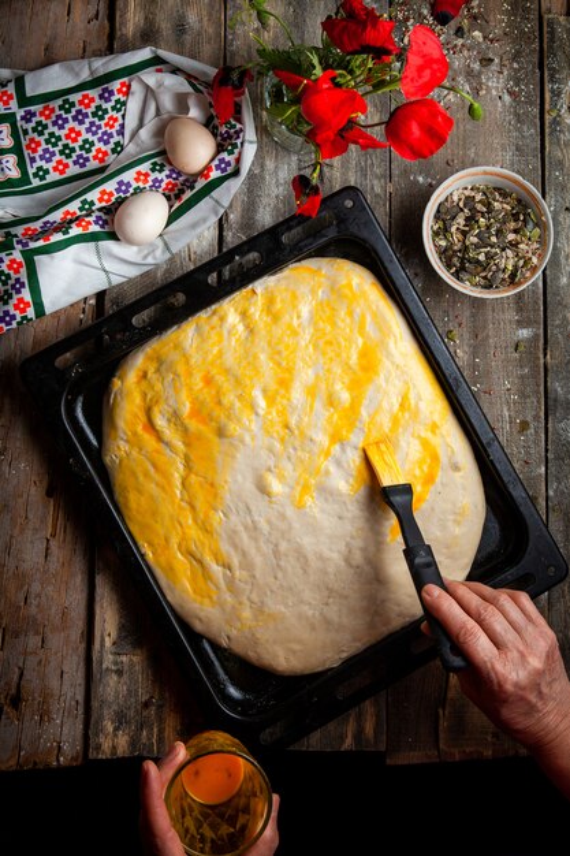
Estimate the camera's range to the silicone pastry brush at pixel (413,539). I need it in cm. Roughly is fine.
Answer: 99 centimeters.
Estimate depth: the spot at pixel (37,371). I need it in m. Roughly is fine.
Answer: 1.05 meters.
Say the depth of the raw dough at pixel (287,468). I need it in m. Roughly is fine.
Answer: 1.02 meters.
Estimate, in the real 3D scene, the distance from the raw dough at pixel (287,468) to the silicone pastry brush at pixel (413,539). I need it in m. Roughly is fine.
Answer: 0.12 meters.
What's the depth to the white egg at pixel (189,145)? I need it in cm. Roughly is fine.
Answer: 106 centimeters.
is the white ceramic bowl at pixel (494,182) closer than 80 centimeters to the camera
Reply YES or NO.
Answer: NO.
